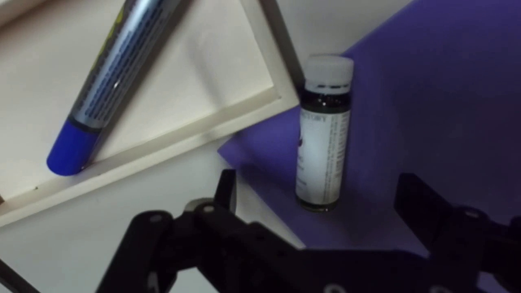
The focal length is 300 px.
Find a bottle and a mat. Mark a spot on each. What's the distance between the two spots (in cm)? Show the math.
Bottle: pixel (322, 155), depth ≈ 14.6 cm
Mat: pixel (407, 81), depth ≈ 15.2 cm
Offset in the image plane ≈ 5.8 cm
Depth offset = 15.2 - 14.6 = 0.6 cm
Total distance = √(offset in the image plane² + depth offset²) = √(5.8² + 0.6²) = 5.8 cm
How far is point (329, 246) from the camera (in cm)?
20.1
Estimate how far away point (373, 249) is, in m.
0.200
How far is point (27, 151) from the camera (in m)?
0.181
